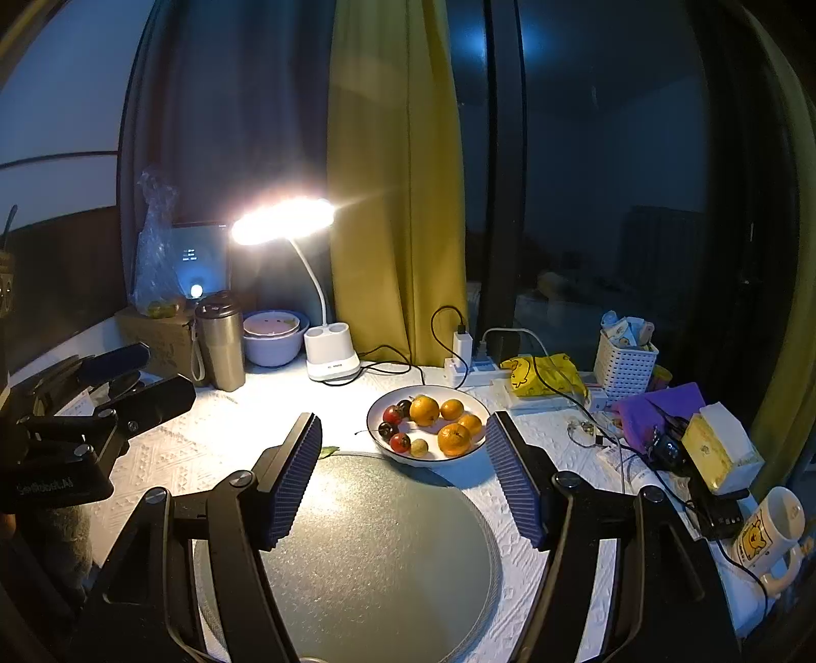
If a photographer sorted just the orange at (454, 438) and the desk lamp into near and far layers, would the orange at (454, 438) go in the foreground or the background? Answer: the foreground
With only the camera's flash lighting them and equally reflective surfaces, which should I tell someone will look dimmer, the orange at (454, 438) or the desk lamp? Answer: the desk lamp
